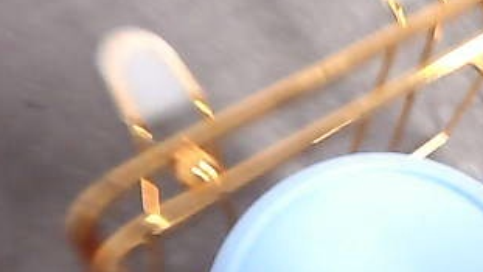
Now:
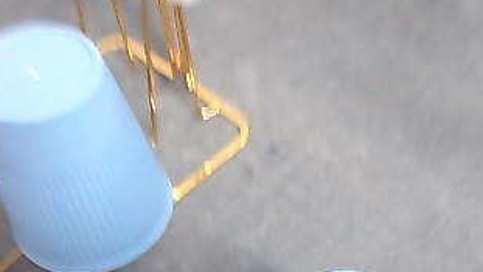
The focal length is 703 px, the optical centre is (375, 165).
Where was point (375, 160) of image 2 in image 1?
out of view
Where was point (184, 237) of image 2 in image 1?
out of view
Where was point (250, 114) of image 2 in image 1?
out of view
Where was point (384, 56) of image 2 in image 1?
out of view
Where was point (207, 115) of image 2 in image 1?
out of view
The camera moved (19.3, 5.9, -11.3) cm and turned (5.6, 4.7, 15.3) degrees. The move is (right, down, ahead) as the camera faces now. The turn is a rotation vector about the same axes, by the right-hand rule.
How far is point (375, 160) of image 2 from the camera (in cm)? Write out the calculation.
In image 1: out of view, so can't triangulate
Estimated depth ≈ 48.2 cm
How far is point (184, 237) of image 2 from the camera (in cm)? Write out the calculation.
In image 1: out of view, so can't triangulate
Estimated depth ≈ 43.2 cm
